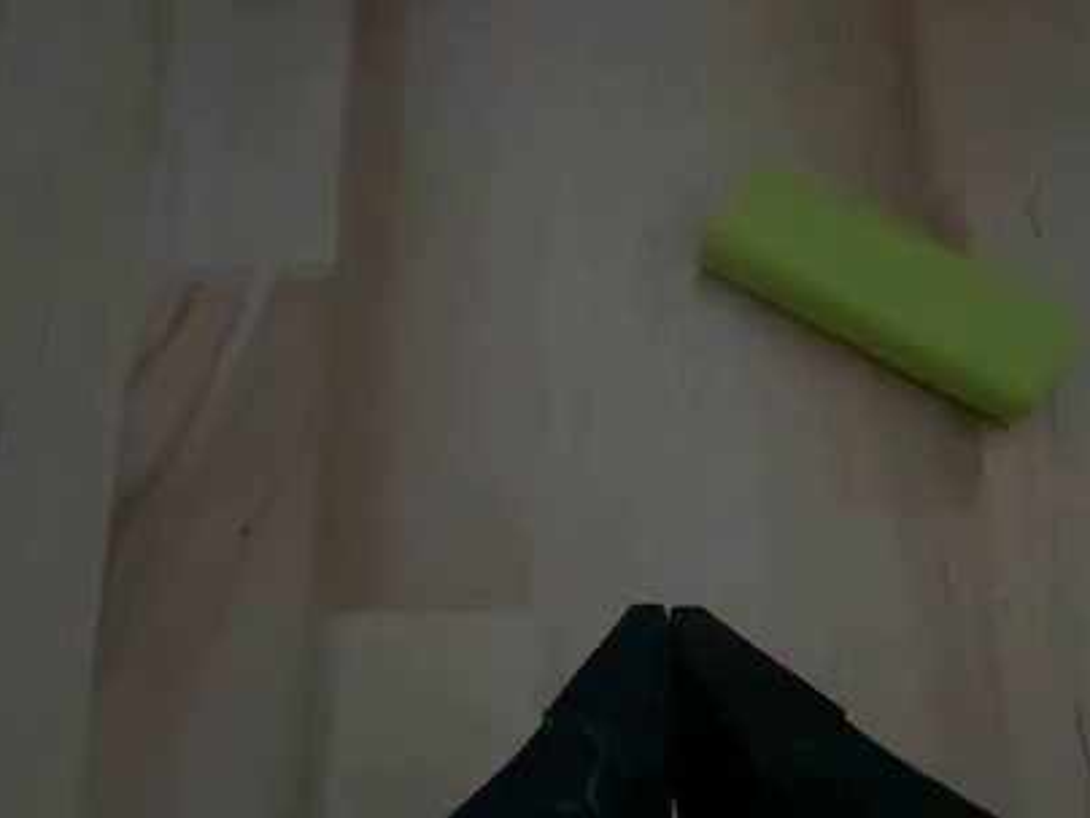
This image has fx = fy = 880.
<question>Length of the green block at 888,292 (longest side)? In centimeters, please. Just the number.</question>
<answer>7.5</answer>
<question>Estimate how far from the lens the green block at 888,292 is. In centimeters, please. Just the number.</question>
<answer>17.6</answer>
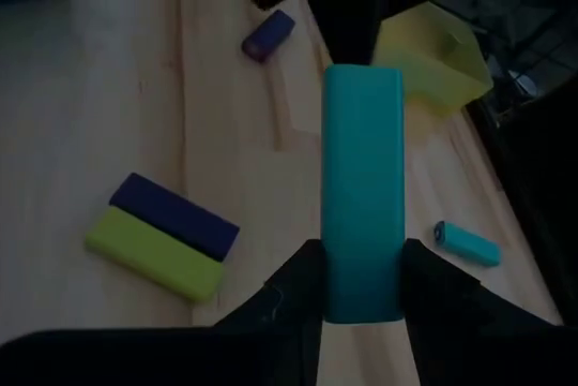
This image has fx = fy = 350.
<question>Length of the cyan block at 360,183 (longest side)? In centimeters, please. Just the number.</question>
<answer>7.3</answer>
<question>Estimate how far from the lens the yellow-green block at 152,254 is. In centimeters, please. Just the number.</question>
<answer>19.8</answer>
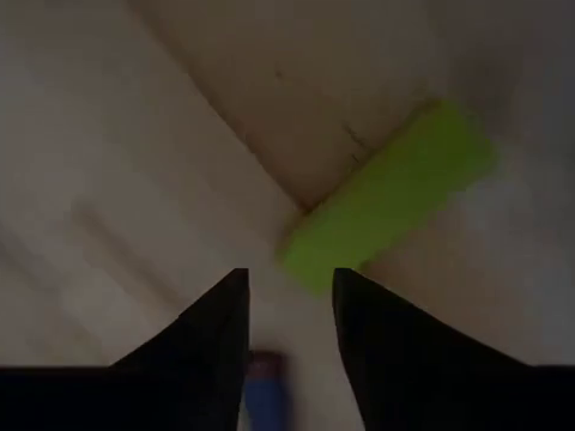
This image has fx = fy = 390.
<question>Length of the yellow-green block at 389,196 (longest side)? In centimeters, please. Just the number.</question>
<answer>7.7</answer>
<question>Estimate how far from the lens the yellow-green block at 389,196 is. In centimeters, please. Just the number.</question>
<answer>12.1</answer>
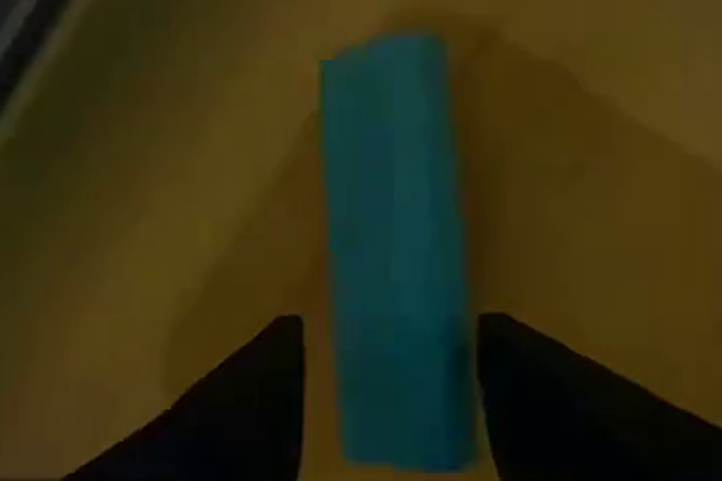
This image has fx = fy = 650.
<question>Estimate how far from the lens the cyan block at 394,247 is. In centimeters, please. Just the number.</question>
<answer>11.5</answer>
